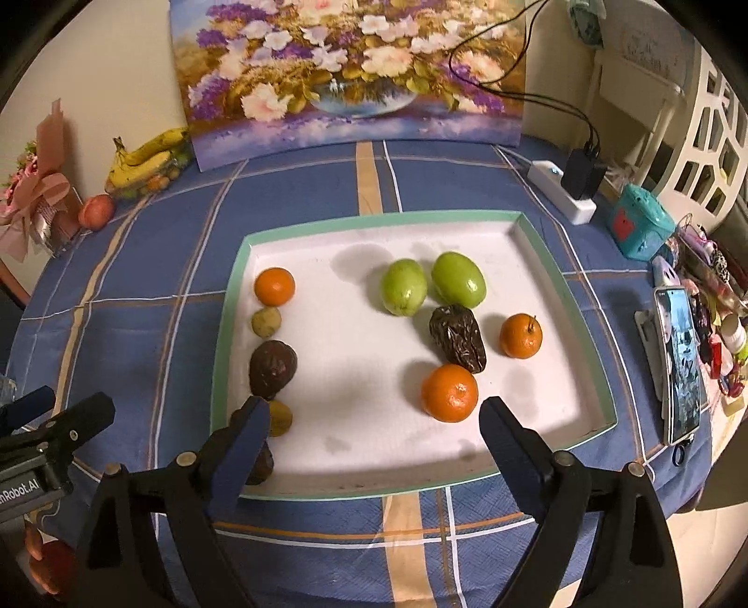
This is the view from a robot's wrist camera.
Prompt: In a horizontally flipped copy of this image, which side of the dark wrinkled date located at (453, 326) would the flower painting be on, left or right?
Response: right

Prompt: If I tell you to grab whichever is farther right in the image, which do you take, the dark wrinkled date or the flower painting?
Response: the dark wrinkled date

